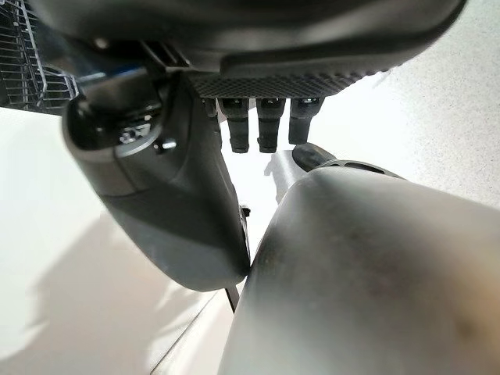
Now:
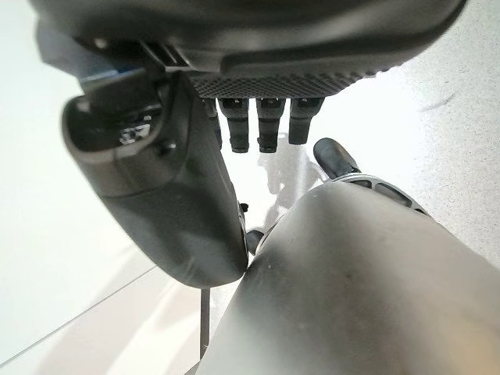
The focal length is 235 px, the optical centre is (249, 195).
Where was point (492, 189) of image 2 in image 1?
[452, 132]
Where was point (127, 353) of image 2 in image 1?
out of view
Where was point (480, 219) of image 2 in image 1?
[455, 162]
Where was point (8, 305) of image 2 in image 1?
out of view
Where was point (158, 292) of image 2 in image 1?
[184, 353]
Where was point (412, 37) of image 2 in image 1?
on the gripper
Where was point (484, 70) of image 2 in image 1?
hidden
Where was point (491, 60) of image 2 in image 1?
hidden
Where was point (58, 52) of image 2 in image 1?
on the gripper
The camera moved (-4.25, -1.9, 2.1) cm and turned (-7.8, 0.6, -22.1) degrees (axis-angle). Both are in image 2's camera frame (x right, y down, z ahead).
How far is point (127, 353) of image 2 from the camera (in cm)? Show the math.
Match in image 1: out of view, so can't triangulate
Depth by eye ≈ 38.4 cm
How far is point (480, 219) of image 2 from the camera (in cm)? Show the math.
Match in image 1: (455, 162)
Lens distortion: small
Corrected for the turn = (455, 162) rotated by (7.8, -0.6, 22.1) degrees = (455, 210)
Parallax in x = 455 − 480 = -25 px
Pixels from centre = 455 − 249 = 206 px
Depth = (focal length × move right − pixels from centre × move ahead) / parallax = (235 × (-4.25) − 206 × 2.1) / (-25) = (-998.75 − 432.6) / (-25) = -1431.35 / (-25) = 57.3 cm
